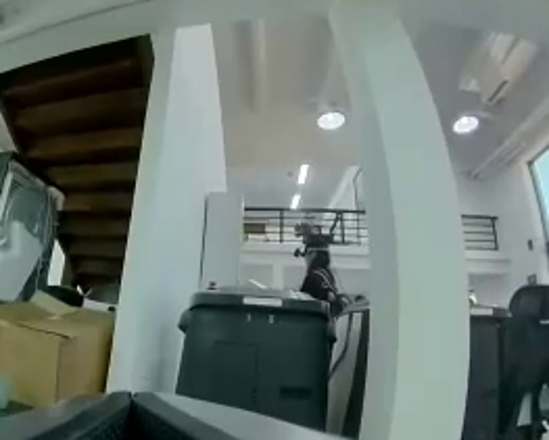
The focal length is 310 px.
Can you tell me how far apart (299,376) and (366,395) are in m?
0.228

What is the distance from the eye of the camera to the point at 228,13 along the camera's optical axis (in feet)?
4.670

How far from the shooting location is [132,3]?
4.127 feet

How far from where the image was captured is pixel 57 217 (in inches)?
64.81

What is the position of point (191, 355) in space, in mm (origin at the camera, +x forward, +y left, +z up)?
(1073, 275, -498)

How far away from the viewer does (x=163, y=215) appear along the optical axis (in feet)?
4.063

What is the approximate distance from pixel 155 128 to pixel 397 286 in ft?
3.460

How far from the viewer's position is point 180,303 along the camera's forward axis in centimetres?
158.9

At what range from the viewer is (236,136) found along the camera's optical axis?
20.556ft

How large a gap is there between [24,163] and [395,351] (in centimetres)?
185.9

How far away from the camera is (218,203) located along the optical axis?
92.57 inches

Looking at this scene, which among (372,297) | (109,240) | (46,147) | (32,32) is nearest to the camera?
(372,297)

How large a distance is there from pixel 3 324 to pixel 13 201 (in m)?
0.876

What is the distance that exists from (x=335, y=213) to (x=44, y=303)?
19.450 feet

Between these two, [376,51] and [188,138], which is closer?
[376,51]

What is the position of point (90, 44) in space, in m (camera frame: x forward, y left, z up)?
(1.415, 0.911, 1.008)

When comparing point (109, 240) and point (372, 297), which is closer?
point (372, 297)

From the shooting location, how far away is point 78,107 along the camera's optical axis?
182.5cm

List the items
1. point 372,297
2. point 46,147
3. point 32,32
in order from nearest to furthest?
point 372,297, point 32,32, point 46,147

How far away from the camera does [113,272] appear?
2798mm

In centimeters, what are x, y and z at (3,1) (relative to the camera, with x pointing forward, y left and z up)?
(118.3, 141.7, 139.2)

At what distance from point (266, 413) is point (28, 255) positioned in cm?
144.2

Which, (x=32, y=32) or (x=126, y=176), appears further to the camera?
(x=126, y=176)
